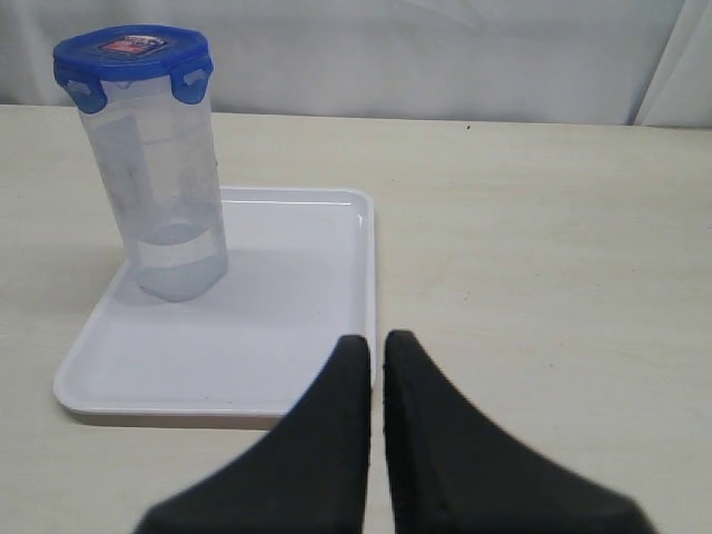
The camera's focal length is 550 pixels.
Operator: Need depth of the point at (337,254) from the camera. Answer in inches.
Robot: approx. 17.9 in
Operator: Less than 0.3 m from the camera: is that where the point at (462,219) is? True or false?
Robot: false
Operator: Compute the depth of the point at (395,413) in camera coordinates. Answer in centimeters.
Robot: approx. 9.4 cm
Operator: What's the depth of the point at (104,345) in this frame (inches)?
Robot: approx. 14.5 in
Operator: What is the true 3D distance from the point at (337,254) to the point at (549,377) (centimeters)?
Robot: approx. 18.9 cm
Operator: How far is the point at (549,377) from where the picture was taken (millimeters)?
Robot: approx. 351 mm
